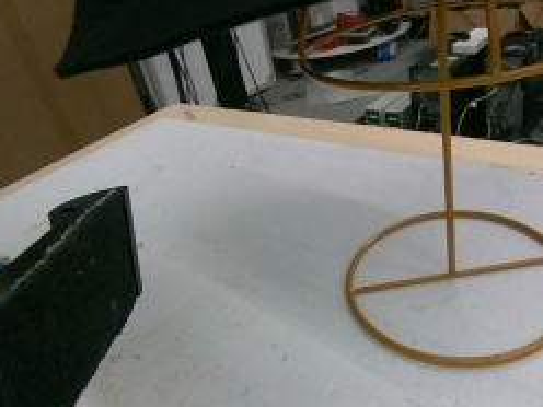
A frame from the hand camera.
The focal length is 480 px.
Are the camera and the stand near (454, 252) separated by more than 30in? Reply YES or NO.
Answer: NO
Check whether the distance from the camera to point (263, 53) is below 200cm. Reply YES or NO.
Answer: NO
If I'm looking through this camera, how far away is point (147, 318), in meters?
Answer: 0.385m
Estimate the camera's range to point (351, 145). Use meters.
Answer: 0.567m
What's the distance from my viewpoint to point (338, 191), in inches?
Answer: 18.9in
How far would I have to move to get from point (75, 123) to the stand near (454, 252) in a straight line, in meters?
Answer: 2.051m
